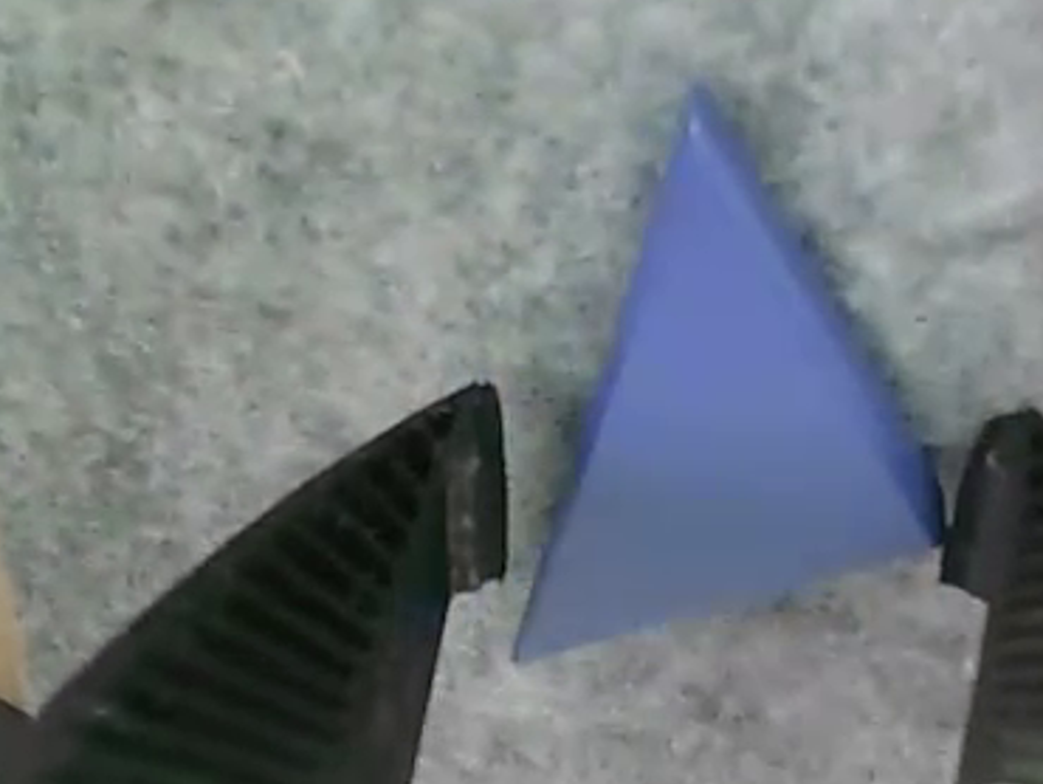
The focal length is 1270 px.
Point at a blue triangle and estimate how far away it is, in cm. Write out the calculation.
Pixel: (754, 466)
Endpoints: (607, 373), (935, 476)
Size in the image = sqrt((935 - 607)**2 + (476 - 373)**2) = 344 px
Physical size ~ 3.2 cm
Distance from the camera = focal length * physical size / size in the image = 1270 * 3.2 / 344 = 11.8 cm
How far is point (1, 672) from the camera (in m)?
0.165
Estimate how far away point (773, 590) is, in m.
0.118
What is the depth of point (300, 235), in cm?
11.8
